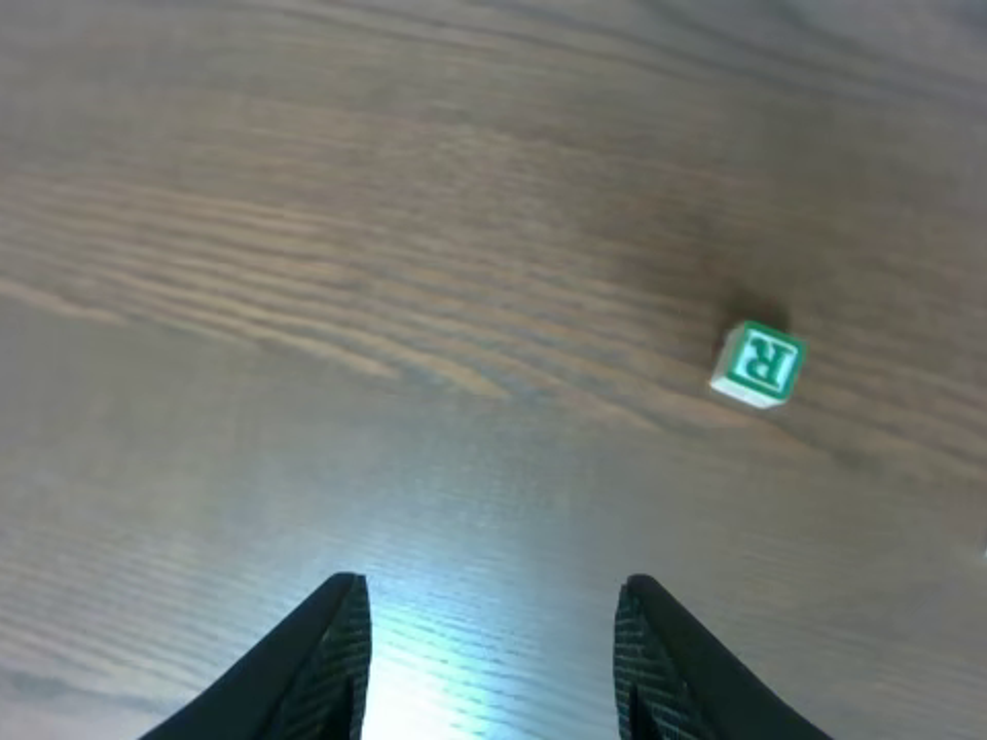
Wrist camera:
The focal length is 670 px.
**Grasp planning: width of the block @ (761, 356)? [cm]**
3.4cm

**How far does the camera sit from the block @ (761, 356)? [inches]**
12.0in

